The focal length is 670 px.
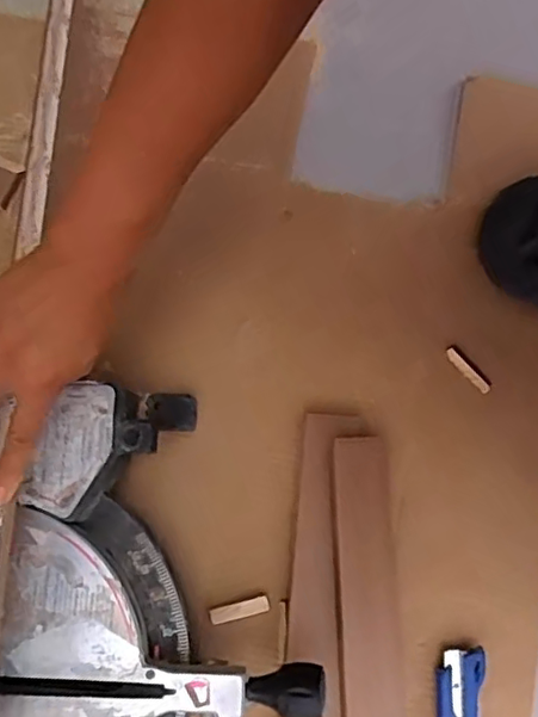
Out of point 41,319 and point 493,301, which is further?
point 493,301

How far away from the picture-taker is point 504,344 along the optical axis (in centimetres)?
59.5

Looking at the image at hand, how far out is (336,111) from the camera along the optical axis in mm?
623

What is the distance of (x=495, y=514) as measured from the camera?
1.891 ft

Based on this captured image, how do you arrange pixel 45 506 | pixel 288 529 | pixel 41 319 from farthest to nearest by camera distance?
pixel 288 529 > pixel 45 506 > pixel 41 319

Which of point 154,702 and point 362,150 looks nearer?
point 154,702

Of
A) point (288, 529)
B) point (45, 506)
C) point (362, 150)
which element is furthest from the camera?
point (362, 150)

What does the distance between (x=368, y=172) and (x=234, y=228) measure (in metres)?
0.138

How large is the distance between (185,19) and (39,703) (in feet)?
1.494

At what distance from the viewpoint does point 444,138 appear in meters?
0.638

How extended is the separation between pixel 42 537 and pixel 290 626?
0.213 m

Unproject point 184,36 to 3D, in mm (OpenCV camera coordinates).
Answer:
(-44, -168, 354)

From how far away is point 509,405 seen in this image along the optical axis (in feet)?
1.933

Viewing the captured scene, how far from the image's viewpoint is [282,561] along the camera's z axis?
0.571 m

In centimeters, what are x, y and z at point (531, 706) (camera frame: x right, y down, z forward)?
(21.0, 27.8, 52.7)

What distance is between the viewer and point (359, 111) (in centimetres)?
62.4

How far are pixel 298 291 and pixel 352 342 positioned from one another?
6.8 cm

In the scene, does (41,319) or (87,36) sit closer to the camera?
(41,319)

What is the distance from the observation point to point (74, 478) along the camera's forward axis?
512mm

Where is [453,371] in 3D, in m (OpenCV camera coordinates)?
(0.164, 0.012, 0.591)

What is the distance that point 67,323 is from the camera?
44.9 centimetres

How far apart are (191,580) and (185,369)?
0.181 m

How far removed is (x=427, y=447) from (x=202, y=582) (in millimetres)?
226
